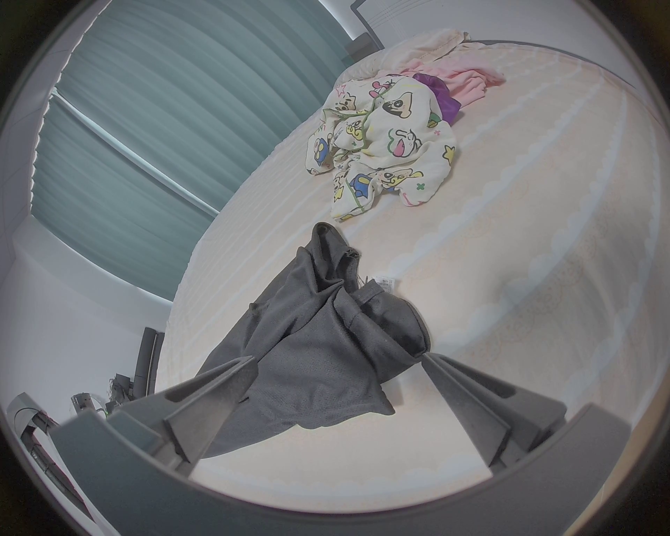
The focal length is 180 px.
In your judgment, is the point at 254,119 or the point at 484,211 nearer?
the point at 484,211

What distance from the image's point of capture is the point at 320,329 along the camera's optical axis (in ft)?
0.479

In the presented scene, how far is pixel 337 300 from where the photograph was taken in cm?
14.2

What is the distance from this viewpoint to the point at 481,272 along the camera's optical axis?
11.2 cm

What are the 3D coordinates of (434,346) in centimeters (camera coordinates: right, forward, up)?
(7.0, 11.1, -5.4)

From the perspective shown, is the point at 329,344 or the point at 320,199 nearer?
the point at 329,344

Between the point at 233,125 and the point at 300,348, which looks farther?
the point at 233,125

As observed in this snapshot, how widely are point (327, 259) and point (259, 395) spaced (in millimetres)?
160

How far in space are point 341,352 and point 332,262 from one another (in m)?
0.089

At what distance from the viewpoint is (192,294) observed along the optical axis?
24.68 inches

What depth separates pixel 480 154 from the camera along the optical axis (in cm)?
14.6

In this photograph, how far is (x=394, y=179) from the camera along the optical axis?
172mm

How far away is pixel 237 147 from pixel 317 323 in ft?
5.186

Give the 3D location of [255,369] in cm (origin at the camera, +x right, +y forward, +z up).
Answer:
(-4.4, 8.8, -5.7)

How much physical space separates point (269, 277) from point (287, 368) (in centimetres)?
16.1

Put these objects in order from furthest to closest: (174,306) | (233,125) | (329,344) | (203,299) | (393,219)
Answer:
(233,125) → (174,306) → (203,299) → (393,219) → (329,344)

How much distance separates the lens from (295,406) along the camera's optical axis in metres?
0.132

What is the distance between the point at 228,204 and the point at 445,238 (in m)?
1.282

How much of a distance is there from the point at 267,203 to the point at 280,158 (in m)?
0.382

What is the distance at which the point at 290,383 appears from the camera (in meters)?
0.144

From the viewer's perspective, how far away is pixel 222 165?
1194mm

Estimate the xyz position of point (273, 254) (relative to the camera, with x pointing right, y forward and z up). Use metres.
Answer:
(-0.106, 0.306, 0.024)

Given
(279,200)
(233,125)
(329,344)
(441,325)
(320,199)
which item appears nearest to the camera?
(441,325)
